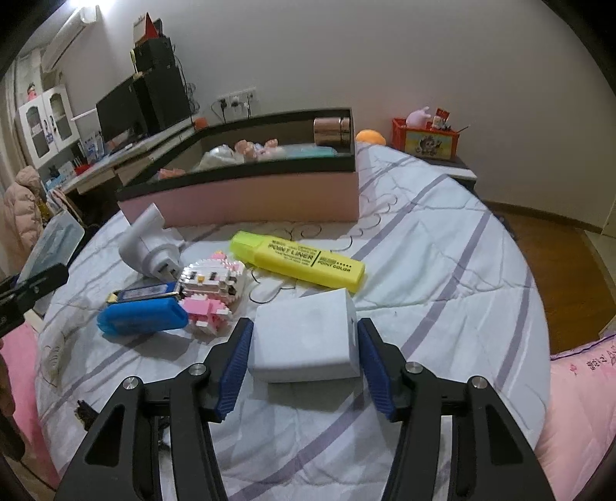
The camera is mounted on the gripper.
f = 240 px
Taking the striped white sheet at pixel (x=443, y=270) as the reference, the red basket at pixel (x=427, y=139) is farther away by 30.0 inches.
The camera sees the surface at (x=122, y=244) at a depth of 6.0 inches.
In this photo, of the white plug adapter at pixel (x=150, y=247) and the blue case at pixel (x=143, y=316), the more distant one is the white plug adapter.
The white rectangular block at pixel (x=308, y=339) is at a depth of 4.0 inches.
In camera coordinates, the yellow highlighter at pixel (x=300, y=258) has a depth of 6.1 inches.
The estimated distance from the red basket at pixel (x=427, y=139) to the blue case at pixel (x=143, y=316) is 48.0 inches.
